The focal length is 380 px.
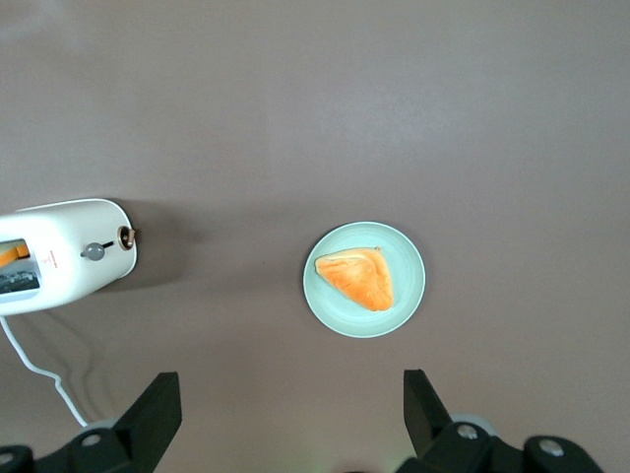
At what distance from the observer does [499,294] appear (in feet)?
2.114

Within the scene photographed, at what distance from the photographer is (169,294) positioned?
65.2cm

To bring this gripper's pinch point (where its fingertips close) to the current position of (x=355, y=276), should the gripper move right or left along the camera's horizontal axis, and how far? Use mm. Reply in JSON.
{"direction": "right", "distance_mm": 68}

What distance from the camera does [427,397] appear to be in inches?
4.53

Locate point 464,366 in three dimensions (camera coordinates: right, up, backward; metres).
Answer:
(0.257, -0.229, -0.671)

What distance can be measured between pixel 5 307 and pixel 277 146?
17.00 inches

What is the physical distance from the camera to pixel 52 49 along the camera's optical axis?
577mm

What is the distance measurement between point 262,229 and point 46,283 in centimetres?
30.3

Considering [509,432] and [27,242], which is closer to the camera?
[27,242]

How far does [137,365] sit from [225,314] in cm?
19.3

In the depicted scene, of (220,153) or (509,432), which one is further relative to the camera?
(509,432)

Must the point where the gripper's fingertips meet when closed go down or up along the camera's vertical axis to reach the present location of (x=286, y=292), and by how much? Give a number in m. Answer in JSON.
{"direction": "down", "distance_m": 0.040}

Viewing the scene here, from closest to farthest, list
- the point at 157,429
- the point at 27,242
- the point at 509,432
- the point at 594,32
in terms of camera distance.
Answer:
1. the point at 157,429
2. the point at 27,242
3. the point at 594,32
4. the point at 509,432

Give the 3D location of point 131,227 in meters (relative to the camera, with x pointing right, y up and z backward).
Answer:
(-0.313, 0.017, -0.628)

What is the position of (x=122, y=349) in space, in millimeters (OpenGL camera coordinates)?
(-352, -200, -673)

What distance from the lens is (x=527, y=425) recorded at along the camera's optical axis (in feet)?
2.274

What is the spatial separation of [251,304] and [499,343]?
439 mm

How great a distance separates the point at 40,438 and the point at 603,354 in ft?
3.418

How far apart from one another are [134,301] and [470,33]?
694 mm

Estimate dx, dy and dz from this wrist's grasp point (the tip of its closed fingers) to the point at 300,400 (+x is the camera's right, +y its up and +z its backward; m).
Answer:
(-0.024, -0.244, -0.533)

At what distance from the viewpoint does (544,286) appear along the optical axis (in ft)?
2.102

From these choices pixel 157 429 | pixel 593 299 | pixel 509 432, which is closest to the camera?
pixel 157 429

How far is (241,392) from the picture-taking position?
2.251 ft

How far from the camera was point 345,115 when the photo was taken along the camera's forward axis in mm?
591

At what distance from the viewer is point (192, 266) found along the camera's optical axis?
64.2cm

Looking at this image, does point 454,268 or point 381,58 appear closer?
point 381,58

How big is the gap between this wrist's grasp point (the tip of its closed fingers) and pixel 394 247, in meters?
0.488
